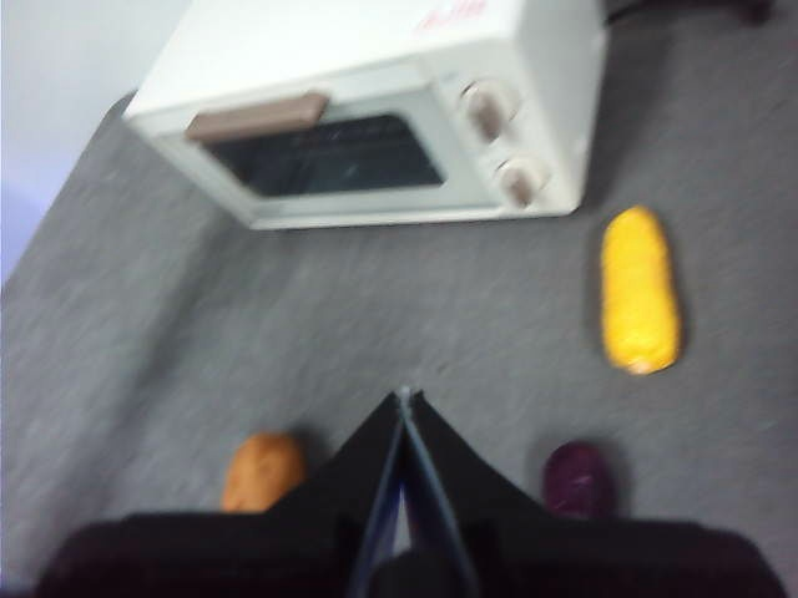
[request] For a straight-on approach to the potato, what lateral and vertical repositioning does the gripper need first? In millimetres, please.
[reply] 111 millimeters to the left and 209 millimeters down, roughly.
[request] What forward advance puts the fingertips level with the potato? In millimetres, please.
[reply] About 241 millimeters along the axis.
